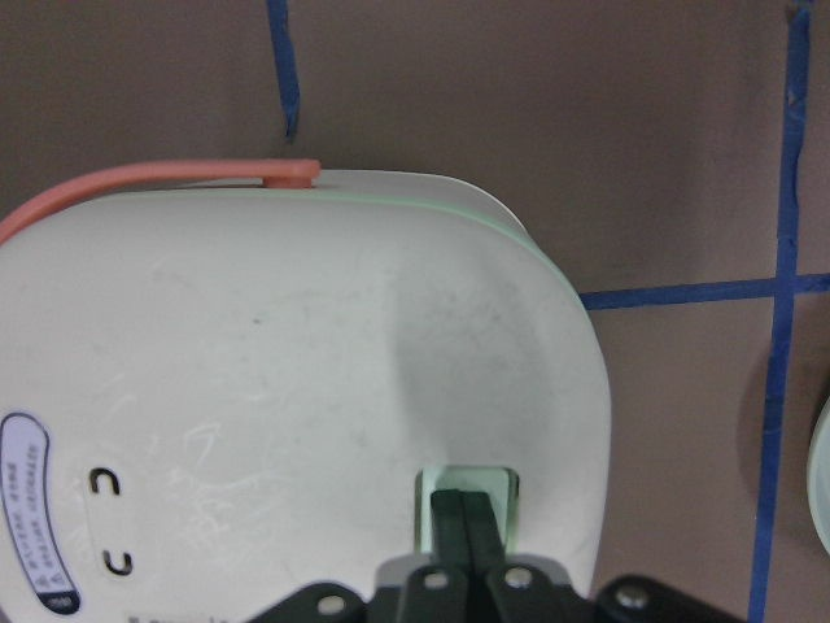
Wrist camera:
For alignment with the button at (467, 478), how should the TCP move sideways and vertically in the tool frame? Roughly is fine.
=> 0 centimetres to the right, then 2 centimetres up
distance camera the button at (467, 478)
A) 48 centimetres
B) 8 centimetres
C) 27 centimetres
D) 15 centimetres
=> D)
